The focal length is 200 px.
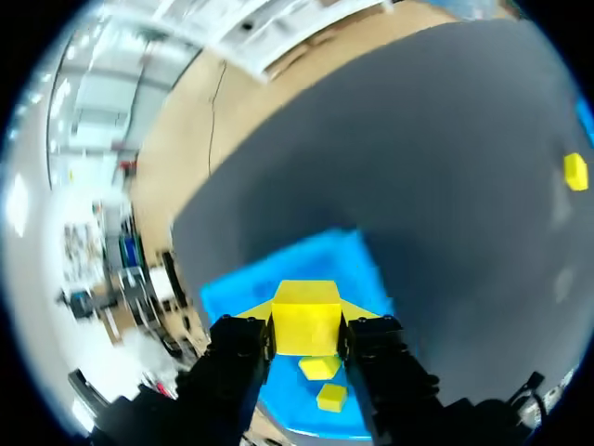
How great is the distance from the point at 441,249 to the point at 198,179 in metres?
1.52

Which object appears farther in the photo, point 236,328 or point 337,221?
point 337,221

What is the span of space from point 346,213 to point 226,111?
1492 millimetres

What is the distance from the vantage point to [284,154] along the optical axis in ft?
0.65

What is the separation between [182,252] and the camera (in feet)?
1.03

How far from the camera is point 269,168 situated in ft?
0.68

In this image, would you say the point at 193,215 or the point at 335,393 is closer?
the point at 335,393

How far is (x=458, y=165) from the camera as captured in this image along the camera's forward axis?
0.414ft

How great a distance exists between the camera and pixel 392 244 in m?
0.16

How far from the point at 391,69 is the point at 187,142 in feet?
5.73

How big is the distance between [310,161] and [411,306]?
0.17 meters

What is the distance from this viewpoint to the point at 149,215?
172.0 centimetres

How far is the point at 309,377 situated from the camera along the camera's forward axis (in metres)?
0.17

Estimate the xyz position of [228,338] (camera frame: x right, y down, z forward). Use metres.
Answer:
(-0.033, 0.047, 0.069)

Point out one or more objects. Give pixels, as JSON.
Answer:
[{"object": "bin", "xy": [277, 278]}]

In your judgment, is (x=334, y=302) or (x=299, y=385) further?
(x=299, y=385)

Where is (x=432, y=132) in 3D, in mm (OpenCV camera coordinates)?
(114, -85, 133)

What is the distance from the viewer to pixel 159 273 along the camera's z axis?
5.046 feet
